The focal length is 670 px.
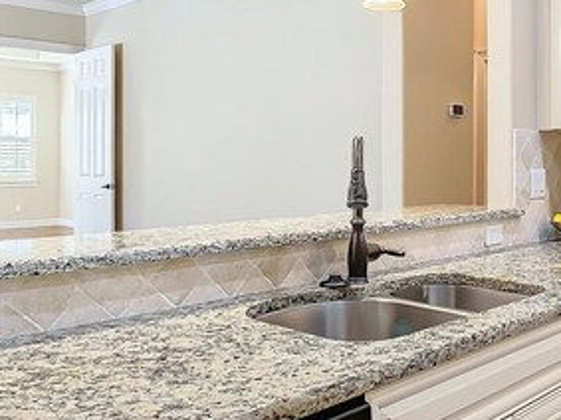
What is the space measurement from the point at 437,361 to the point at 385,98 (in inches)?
101

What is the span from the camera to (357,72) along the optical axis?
4.29m

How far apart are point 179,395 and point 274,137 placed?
13.1ft

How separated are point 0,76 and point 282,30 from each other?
7285 millimetres

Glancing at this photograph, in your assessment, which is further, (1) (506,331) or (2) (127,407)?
(1) (506,331)

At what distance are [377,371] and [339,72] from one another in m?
3.52

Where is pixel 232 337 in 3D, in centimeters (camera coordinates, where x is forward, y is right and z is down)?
(135, -8, 25)

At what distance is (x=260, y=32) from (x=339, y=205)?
4.91 feet

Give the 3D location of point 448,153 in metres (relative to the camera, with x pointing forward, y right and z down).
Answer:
(3.77, 0.98, -0.33)

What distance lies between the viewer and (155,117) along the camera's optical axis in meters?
6.20

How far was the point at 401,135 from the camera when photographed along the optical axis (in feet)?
11.5

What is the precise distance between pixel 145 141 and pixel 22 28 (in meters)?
1.74

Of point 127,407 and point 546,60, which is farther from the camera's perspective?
point 546,60

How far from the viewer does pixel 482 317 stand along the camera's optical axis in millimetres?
1409

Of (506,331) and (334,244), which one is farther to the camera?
(334,244)

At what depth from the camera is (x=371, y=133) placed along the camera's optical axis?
13.8 ft

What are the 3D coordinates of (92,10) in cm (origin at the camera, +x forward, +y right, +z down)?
(704, -184, -201)

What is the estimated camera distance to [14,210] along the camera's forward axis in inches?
438

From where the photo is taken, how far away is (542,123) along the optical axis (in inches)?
98.5

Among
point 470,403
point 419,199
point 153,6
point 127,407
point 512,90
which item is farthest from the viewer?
point 153,6

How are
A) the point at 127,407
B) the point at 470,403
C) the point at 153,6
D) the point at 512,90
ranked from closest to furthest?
the point at 127,407, the point at 470,403, the point at 512,90, the point at 153,6

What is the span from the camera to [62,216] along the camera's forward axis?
11.5m

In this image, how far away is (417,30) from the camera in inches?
139
